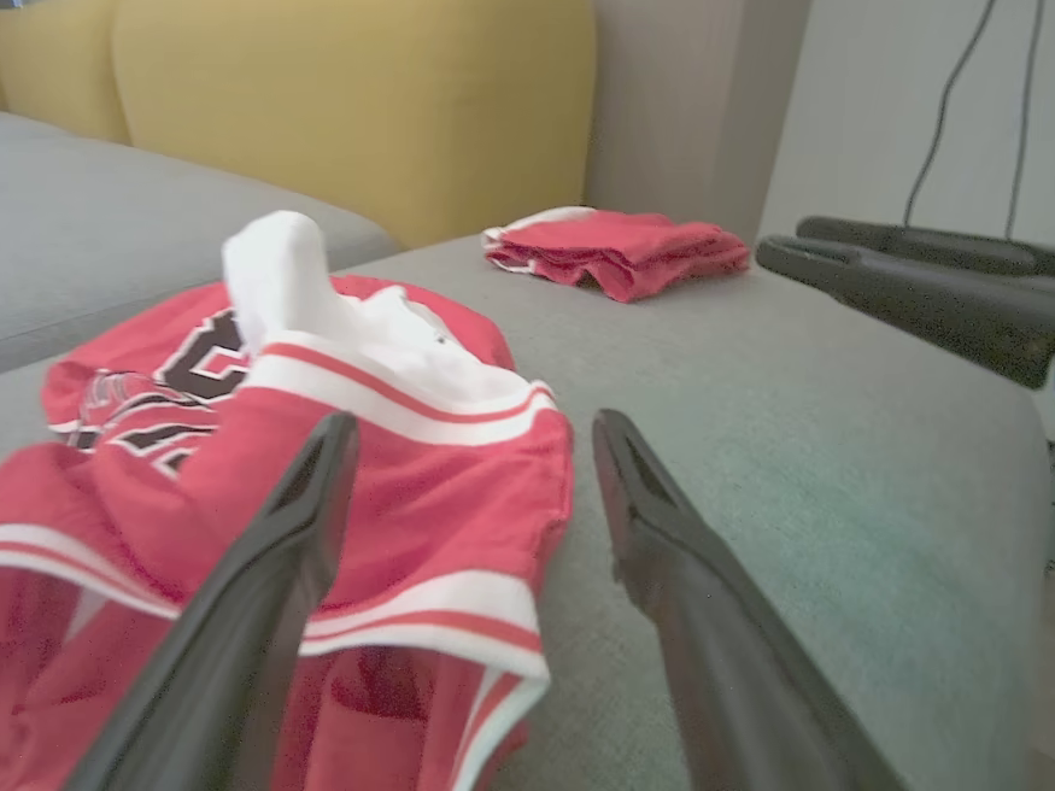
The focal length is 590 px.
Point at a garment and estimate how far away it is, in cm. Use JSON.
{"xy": [629, 252], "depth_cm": 41.0}
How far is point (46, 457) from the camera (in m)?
0.161
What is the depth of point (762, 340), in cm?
38.3
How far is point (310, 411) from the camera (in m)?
0.137
